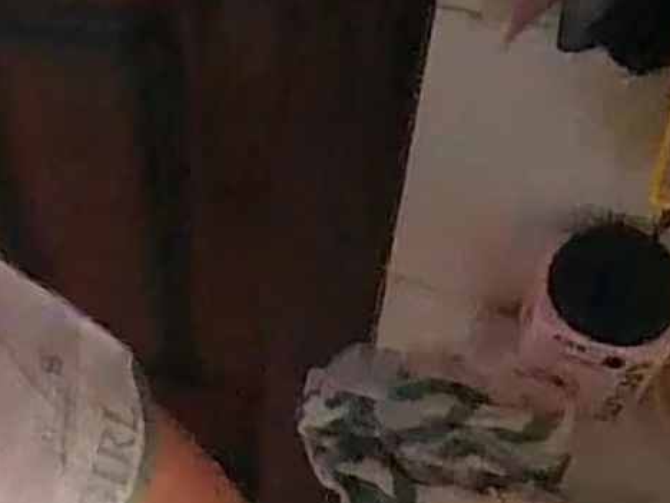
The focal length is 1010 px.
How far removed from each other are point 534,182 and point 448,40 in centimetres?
13.4

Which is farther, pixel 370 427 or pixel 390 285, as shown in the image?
pixel 390 285

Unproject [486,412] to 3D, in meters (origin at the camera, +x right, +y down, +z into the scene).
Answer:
(0.089, 0.095, 0.602)

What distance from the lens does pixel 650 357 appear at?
0.61 metres

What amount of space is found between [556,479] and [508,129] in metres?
0.22

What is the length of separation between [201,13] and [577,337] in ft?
1.29

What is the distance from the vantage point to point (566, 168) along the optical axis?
651 millimetres

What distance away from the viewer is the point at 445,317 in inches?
31.10

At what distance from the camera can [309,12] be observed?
76.9cm

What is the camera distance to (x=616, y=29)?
1.650 ft

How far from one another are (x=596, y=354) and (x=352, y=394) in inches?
5.89

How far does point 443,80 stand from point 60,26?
0.39 metres

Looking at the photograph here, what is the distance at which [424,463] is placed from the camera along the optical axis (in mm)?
600

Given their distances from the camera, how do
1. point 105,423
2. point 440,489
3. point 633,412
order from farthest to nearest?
1. point 633,412
2. point 440,489
3. point 105,423

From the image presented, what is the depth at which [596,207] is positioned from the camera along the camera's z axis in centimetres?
66.7

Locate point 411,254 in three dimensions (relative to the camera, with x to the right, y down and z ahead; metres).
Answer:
(0.058, 0.002, 0.765)

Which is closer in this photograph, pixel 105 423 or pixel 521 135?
pixel 105 423

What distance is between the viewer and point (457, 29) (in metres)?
0.57

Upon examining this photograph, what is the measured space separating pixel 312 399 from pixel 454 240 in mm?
183

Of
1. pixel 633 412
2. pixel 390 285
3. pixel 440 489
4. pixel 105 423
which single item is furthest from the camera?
pixel 390 285

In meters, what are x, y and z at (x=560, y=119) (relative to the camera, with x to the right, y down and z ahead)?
(0.135, -0.079, 0.615)

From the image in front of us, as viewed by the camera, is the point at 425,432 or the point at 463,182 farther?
the point at 463,182

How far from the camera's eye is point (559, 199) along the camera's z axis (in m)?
0.68
